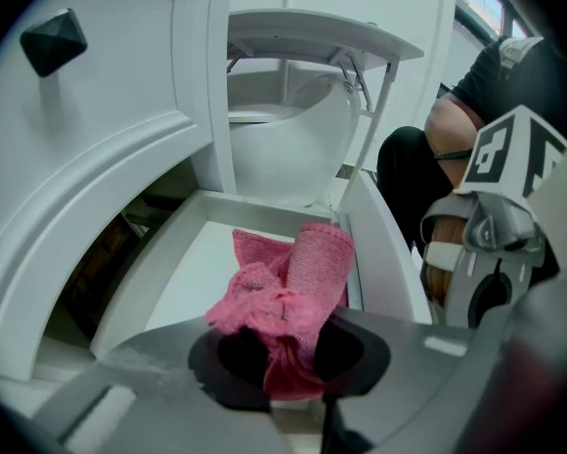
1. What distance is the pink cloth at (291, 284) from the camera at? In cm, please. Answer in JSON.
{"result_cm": 7.7}
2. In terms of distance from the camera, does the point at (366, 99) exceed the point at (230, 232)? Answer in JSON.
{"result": true}
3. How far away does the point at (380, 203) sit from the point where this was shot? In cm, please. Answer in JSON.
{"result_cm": 12.3}
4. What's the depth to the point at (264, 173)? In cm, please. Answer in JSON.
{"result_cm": 53.8}
